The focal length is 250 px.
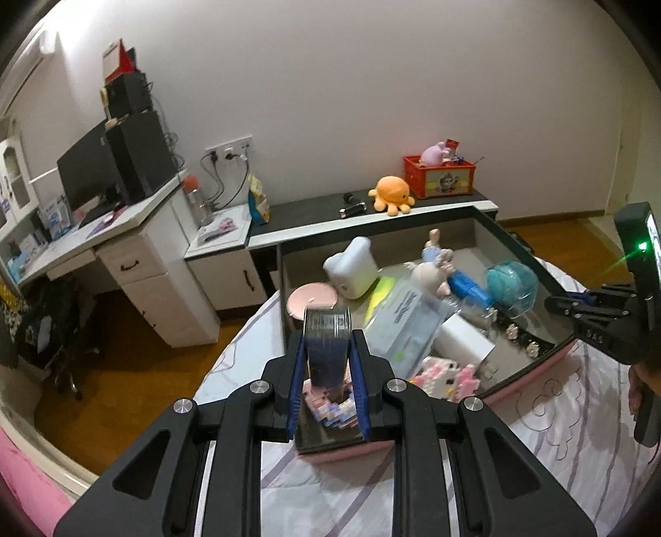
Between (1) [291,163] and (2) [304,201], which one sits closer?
(1) [291,163]

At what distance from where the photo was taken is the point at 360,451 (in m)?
0.14

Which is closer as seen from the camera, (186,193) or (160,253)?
(160,253)

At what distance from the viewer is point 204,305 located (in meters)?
1.10

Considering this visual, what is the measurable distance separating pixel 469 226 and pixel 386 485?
12.95 inches

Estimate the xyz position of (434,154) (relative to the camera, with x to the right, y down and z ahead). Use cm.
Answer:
(51.4, -55.1, 102.0)

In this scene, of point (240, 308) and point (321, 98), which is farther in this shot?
point (240, 308)

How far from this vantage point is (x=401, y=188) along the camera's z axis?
0.99 meters

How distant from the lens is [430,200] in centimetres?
108.1

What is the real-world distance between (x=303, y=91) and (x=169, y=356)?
145.9 centimetres

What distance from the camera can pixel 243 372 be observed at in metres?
0.23

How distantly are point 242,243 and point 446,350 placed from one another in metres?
0.91

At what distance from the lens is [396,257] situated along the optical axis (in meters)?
0.32

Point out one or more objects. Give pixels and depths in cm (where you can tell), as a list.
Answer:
- monitor (90, 177)
- dark blue rectangular tin (326, 351): 11.0 cm
- pink storage box (343, 448): 13.0 cm

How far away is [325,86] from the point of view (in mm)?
929

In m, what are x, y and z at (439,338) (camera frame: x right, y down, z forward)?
(0.099, 0.057, 0.197)

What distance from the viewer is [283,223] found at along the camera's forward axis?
1104 mm

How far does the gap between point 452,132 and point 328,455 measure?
1.47 meters
